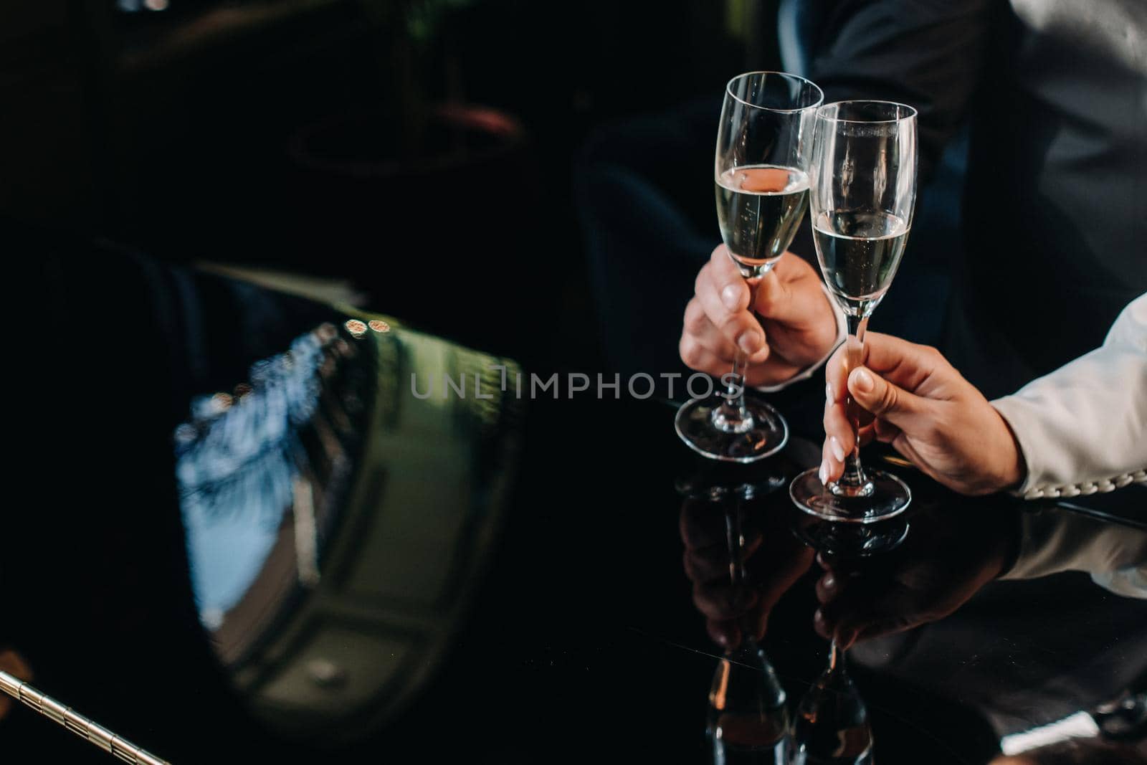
how far is the glass stem at <852, 409> from the glass base at <731, 441> in real life
Answer in a sentence. Answer: The 3D distance between the glass base at <731, 441> and the glass stem at <852, 409> comes to 10.5 centimeters.
What's the camera depth reading for the champagne flute at <858, 266>? Answer in a sentence. Answer: The estimated depth of the champagne flute at <858, 266> from the camera is 81.5 centimeters.
I'd like to know the distance between the champagne flute at <858, 266> and point <978, 607>. Answer in a sentence. Answer: The Euclidean distance from the champagne flute at <858, 266> to point <978, 607> measures 17.5 centimeters.
Range to the glass base at <731, 441>? Answer in a sentence. Answer: The range from the camera to the glass base at <731, 441> is 94.2 centimeters.
Estimate depth: the glass stem at <852, 409>. Answer in a sentence. Answer: The z-distance from the camera to the glass stem at <852, 409> is 85.5 centimeters.
farther from camera: point <1064, 587> or point <1102, 224>? Answer in a sentence. Answer: Looking at point <1064, 587> and point <1102, 224>, the one further back is point <1102, 224>.
How far off is point <42, 630> from whoever took this picture? Answer in a sentence. Answer: Measured from the camera, point <42, 630> is 78.0 centimeters away.
